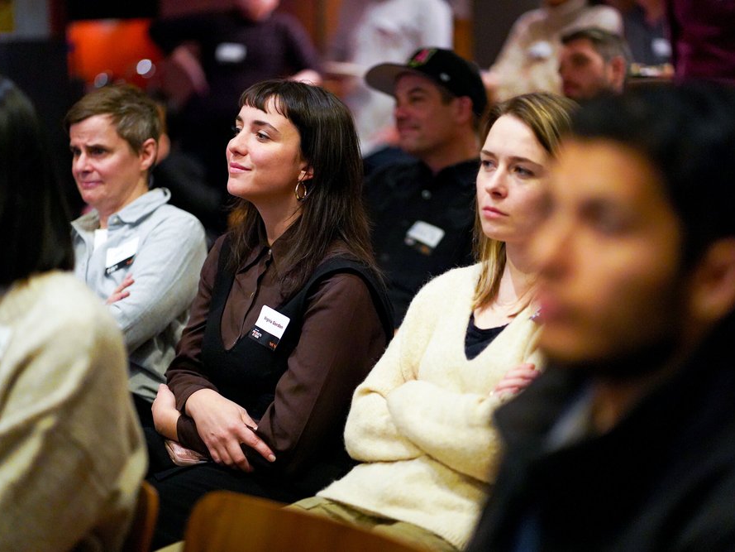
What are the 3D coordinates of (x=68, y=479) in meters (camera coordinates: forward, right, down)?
(2.93, -0.47, 0.32)

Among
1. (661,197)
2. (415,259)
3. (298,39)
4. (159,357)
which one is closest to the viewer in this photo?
(661,197)

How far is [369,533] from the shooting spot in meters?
2.54

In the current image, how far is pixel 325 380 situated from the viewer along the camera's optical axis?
433 centimetres

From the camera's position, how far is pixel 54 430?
289cm

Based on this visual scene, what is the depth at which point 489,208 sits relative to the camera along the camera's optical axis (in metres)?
4.09

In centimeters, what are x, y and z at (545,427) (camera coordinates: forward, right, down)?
(228, 22, 18)

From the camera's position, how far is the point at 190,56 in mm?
13866

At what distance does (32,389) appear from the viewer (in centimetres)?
291

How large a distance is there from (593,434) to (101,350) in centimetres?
109

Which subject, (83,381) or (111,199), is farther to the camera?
(111,199)

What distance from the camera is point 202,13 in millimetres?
11874

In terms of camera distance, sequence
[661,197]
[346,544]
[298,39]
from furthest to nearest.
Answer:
[298,39] > [346,544] > [661,197]

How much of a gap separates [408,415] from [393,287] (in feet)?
10.2

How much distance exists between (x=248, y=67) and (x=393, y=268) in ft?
16.1

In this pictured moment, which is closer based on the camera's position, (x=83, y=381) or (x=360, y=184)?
(x=83, y=381)

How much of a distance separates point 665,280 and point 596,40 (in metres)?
6.04

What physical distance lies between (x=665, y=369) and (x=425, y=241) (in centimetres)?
474

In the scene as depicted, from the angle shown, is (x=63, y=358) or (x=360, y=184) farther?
(x=360, y=184)

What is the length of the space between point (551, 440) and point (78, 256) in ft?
12.4

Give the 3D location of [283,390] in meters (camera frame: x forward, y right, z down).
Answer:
(4.35, -0.19, 0.26)

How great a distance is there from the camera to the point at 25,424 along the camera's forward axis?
2.89m

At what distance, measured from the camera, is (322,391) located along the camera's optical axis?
4328 millimetres
